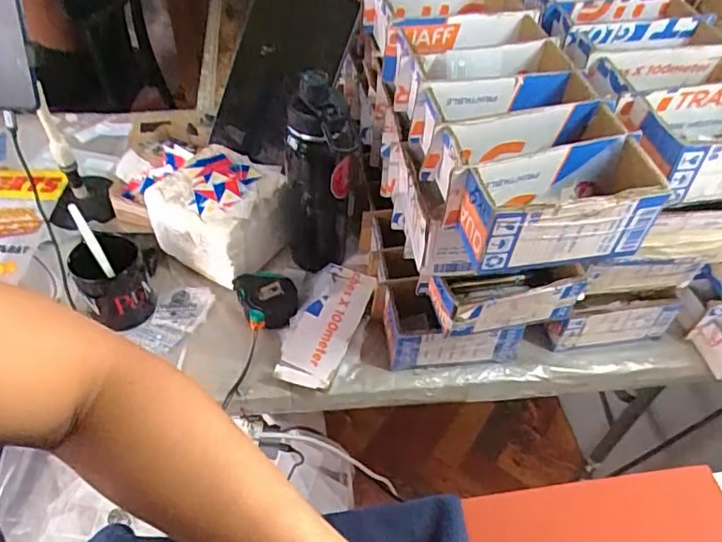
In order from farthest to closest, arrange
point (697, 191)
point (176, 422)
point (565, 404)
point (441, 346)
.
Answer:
point (565, 404) → point (441, 346) → point (697, 191) → point (176, 422)

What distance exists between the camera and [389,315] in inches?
27.84

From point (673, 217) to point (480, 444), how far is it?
3.831ft

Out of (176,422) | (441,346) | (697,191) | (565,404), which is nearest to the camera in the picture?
(176,422)

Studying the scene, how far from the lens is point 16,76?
0.64m

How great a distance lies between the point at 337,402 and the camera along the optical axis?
0.69 m

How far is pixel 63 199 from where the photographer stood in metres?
0.87

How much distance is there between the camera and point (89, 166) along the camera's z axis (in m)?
0.93

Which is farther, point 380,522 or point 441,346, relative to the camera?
point 441,346

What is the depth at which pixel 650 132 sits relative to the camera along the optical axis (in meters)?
0.55

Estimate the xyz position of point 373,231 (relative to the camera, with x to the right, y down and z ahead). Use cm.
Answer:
(1.6, -5.4, 77.3)

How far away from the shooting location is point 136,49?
1783 millimetres

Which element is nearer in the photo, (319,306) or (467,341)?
(467,341)

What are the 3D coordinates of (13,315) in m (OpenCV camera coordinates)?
(-0.179, 0.023, 0.293)

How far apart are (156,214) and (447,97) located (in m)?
0.42

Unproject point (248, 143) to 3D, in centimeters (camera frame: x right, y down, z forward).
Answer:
(-19.5, -22.2, 98.8)

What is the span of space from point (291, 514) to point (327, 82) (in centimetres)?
45.8

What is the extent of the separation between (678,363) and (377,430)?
875 mm

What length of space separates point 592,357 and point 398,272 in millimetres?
274

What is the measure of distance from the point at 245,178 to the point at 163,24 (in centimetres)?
198.6

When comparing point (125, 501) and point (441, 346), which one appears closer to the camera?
point (125, 501)

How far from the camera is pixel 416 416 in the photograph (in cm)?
145.1

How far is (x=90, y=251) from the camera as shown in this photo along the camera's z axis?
70.7cm
